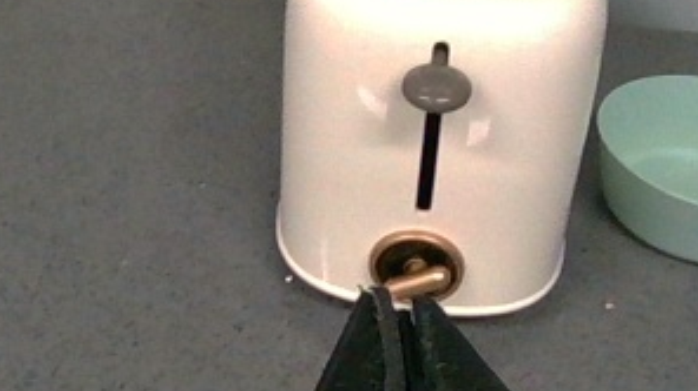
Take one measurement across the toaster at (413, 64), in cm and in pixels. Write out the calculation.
Real size ≈ 11.8 cm
Edge pixels: (285, 46), (593, 90)
Size in pixels = sqrt((593 - 285)^2 + (90 - 46)^2) = 311 px
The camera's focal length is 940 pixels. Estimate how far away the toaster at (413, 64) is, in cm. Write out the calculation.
Distance = focal length * real size / size in pixels = 940 * 11.8 / 311 = 35.7 cm
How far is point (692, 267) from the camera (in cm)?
45.8
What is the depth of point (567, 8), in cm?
33.5
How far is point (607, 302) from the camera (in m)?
0.44
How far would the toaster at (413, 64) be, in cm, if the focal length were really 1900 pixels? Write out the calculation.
Distance = focal length * real size / size in pixels = 1900 * 11.8 / 311 = 72.1 cm
